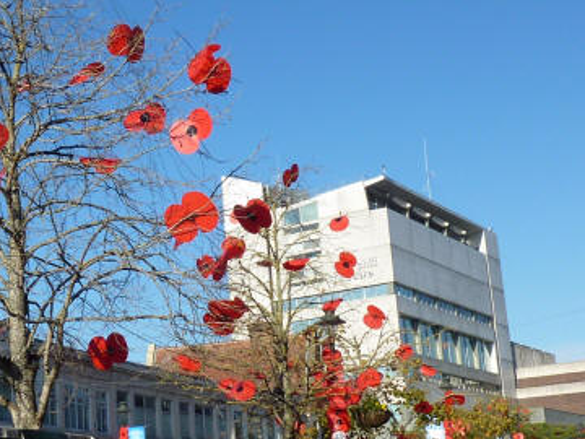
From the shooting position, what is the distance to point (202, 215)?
1322 centimetres

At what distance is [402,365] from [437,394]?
47942mm

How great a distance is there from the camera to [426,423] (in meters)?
34.0

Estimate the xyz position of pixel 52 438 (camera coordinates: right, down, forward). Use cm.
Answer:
(-270, 246, 1267)

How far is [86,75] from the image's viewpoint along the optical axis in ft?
45.7

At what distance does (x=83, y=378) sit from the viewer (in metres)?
48.7

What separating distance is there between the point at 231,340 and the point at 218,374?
479 inches

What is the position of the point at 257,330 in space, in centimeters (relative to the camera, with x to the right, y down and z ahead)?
(-80, 252, 2588)

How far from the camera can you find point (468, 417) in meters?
55.7

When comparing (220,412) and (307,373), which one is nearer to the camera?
(307,373)

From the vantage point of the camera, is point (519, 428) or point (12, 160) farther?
point (519, 428)

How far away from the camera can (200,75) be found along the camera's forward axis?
13702 millimetres

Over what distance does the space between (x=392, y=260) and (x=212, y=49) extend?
6777 cm

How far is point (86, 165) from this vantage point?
552 inches

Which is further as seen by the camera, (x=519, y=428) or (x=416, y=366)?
(x=519, y=428)

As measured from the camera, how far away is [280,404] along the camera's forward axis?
26.0 m

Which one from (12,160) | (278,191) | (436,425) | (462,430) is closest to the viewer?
(12,160)

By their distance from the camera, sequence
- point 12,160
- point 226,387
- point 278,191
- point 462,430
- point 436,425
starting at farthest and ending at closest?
point 462,430, point 436,425, point 278,191, point 226,387, point 12,160

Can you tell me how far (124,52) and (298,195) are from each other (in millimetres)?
17474

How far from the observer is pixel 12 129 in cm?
1414

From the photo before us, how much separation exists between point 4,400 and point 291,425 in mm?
13095

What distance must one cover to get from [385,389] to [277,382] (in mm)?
5840

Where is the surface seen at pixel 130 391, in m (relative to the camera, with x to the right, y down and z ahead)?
(-7.52, 7.98, 52.61)
